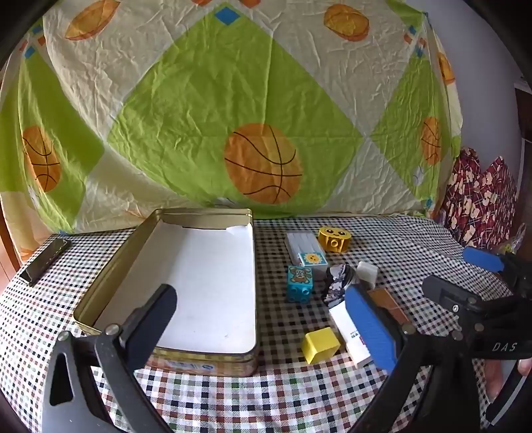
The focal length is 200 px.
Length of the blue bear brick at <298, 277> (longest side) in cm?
4.7
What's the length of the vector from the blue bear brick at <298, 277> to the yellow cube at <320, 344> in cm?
9.8
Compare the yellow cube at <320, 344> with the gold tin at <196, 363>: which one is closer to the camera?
gold tin
